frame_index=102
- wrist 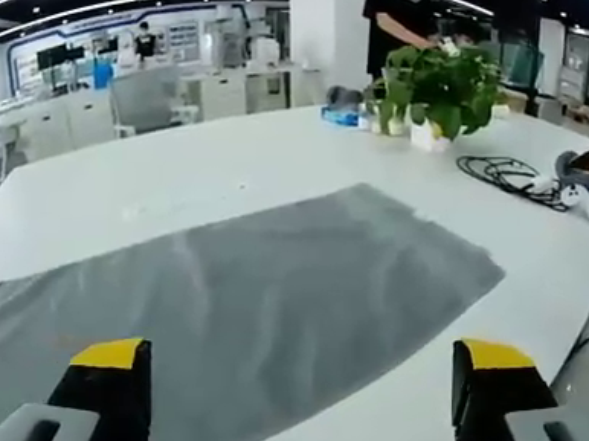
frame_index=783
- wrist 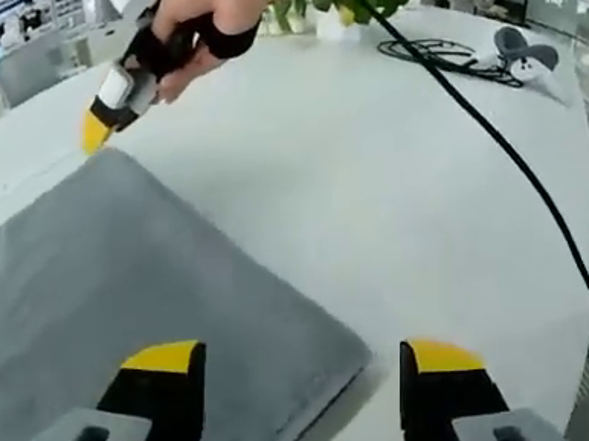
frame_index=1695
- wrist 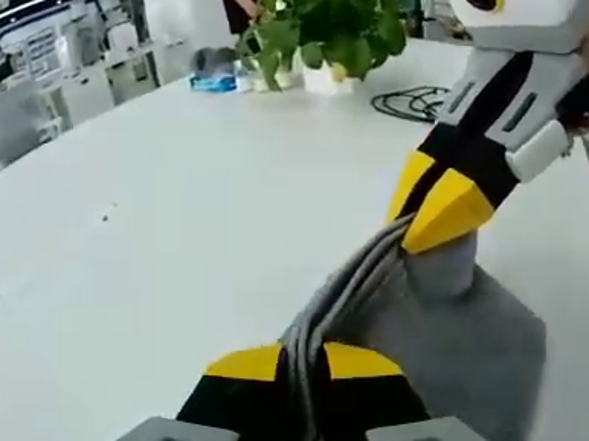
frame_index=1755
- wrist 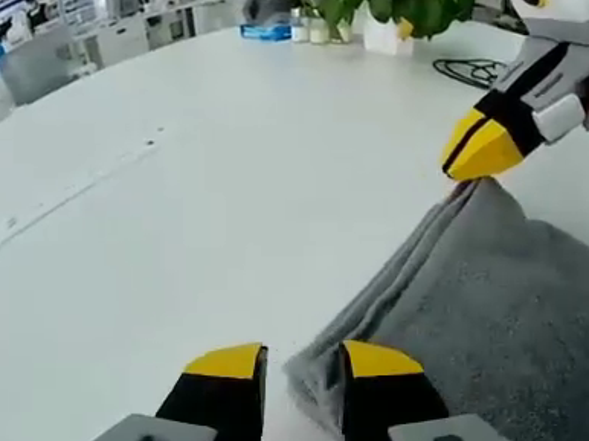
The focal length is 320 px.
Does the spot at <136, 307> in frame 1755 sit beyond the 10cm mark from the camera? yes
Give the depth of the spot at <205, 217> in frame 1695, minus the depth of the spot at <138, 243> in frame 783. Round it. 14cm
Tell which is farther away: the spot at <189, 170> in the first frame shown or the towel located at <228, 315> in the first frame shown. the spot at <189, 170> in the first frame shown
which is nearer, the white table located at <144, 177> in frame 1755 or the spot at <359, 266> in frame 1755 the spot at <359, 266> in frame 1755
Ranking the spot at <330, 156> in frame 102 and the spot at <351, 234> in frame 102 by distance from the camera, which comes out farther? the spot at <330, 156> in frame 102
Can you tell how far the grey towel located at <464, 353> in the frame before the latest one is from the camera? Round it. 20cm
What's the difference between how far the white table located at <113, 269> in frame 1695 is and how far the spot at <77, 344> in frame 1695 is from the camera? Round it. 8cm
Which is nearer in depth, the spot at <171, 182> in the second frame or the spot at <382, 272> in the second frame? the spot at <382, 272> in the second frame
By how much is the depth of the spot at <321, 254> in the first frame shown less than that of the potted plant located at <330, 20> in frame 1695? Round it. 8cm
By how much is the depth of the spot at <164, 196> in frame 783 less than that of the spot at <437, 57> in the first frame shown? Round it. 40cm
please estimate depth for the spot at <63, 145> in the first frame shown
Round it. 212cm
